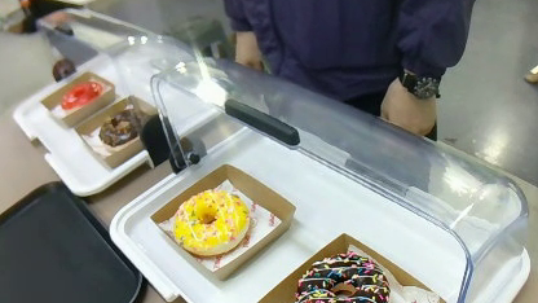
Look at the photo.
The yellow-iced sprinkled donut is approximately 3.7 inches in width.
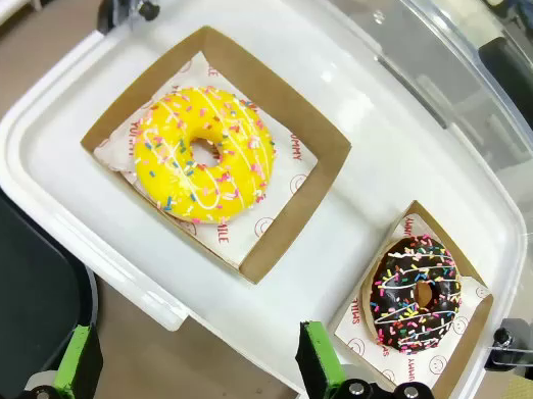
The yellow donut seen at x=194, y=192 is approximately 3.5 inches in width.
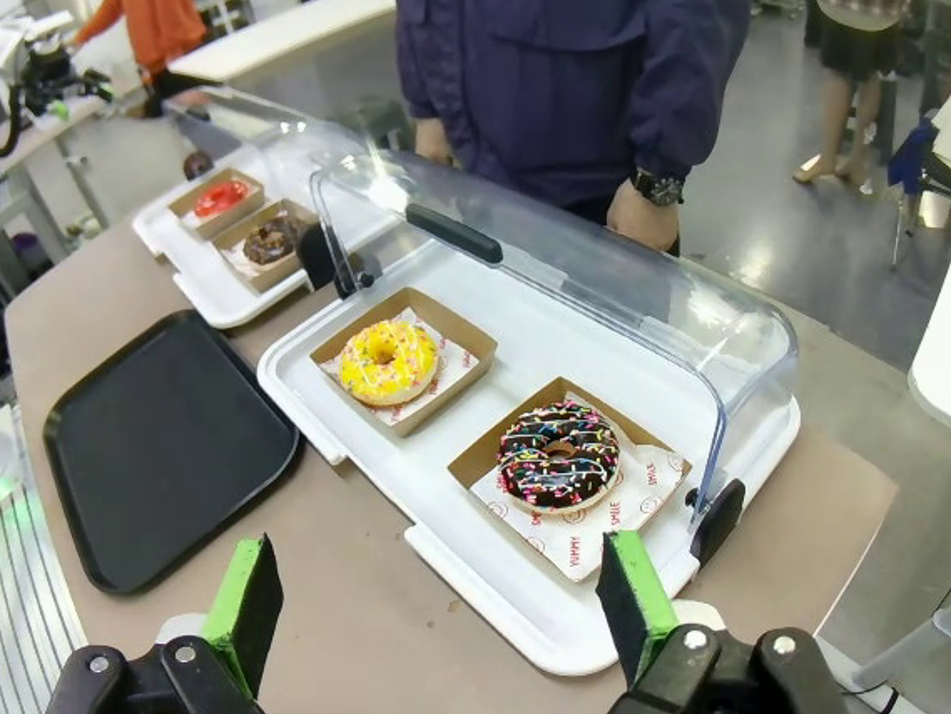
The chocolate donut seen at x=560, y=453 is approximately 3.6 inches in width.
